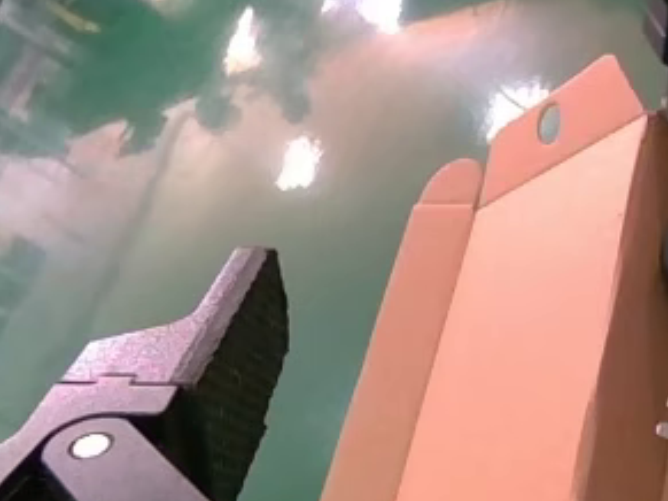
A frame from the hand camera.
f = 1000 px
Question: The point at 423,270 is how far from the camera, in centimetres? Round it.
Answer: Approximately 64 centimetres.

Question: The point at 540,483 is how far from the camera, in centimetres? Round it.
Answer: Approximately 48 centimetres.

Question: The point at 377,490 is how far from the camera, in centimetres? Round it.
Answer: Approximately 57 centimetres.

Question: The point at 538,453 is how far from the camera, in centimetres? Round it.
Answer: Approximately 49 centimetres.

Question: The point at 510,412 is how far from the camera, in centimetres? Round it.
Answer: Approximately 53 centimetres.

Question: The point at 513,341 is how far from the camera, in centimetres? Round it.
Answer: Approximately 55 centimetres.

